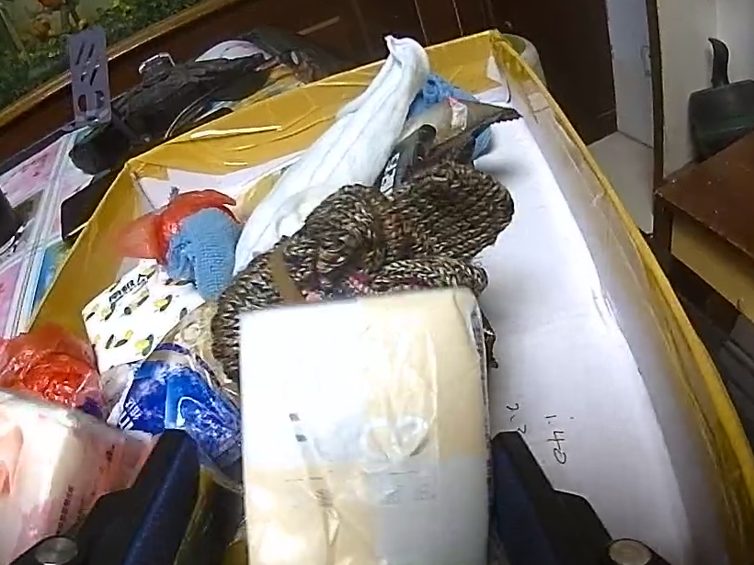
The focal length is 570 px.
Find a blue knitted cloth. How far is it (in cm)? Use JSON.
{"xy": [201, 252], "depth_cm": 21.0}
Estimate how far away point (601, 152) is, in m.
1.551
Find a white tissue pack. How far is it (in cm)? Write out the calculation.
Location: (365, 443)
Edge pixels: (244, 470), (487, 457)
Span in pixels = √((487 - 244)² + (470 - 457)²) = 243 px
Real span ≈ 4.7 cm
Depth = focal length · real span / span in pixels = 570 · 4.7 / 243 = 11.0 cm
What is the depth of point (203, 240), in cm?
21.3
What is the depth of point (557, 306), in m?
0.181
